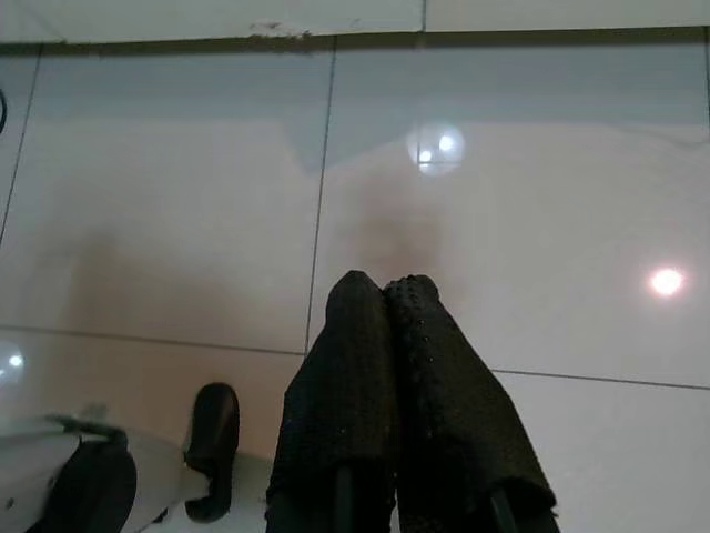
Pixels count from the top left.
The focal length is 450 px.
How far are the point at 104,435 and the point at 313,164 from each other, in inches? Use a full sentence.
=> Taking depth into account, the point at 104,435 and the point at 313,164 are 19.9 in apart.
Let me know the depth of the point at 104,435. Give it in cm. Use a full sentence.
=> From the lens, the point at 104,435 is about 35.2 cm away.
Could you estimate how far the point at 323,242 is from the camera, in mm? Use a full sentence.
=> From where the picture was taken, the point at 323,242 is about 712 mm away.
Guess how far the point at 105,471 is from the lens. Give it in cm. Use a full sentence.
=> From the viewpoint of this photo, the point at 105,471 is 32.6 cm away.
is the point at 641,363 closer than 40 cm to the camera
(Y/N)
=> N
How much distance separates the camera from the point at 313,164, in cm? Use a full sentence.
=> The point at 313,164 has a depth from the camera of 73.8 cm.
